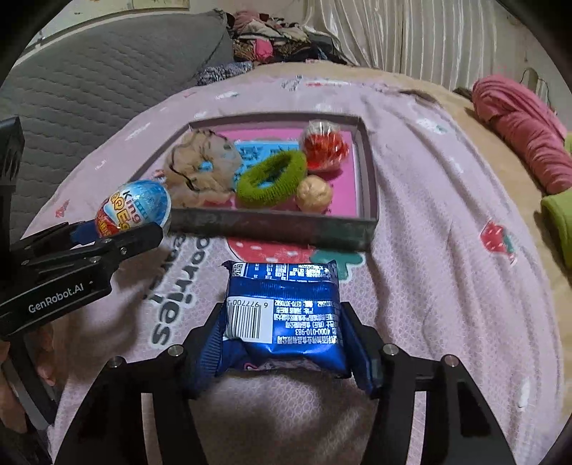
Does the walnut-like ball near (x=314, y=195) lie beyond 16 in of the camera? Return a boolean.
False

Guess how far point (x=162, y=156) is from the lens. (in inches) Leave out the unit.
11.5

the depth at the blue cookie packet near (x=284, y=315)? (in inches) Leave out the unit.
3.9

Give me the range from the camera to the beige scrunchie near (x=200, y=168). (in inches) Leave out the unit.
8.3

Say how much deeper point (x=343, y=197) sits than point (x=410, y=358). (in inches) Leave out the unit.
5.7

